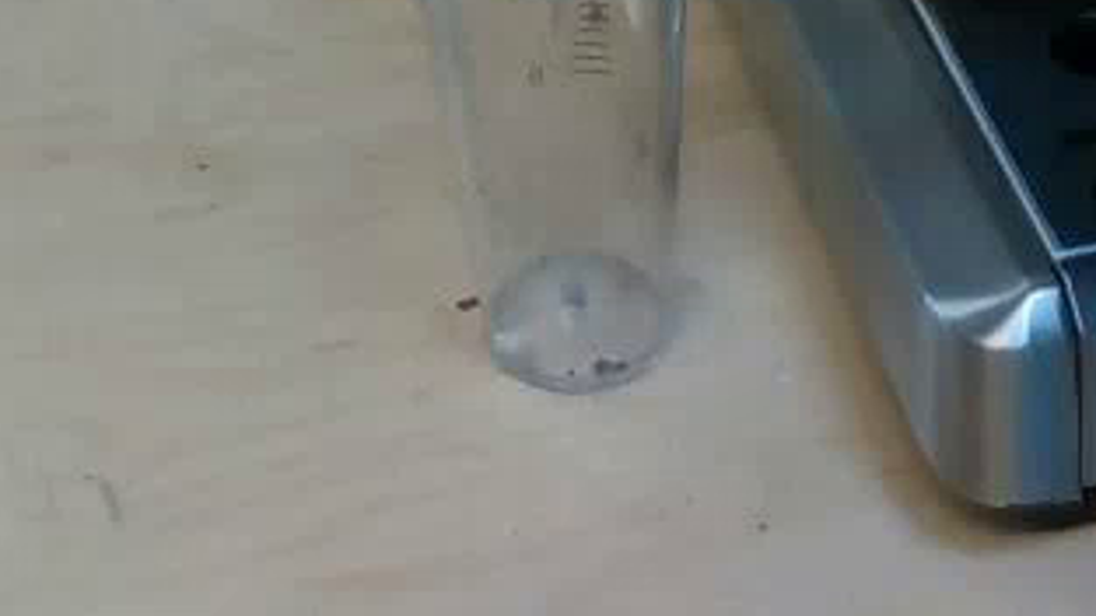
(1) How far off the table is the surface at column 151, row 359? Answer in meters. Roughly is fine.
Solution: 0.00 m.
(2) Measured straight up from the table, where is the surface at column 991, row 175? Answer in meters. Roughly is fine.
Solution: 0.06 m.
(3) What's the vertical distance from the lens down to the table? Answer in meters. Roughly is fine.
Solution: 0.32 m.
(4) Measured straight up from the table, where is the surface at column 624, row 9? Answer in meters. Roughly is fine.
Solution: 0.10 m.
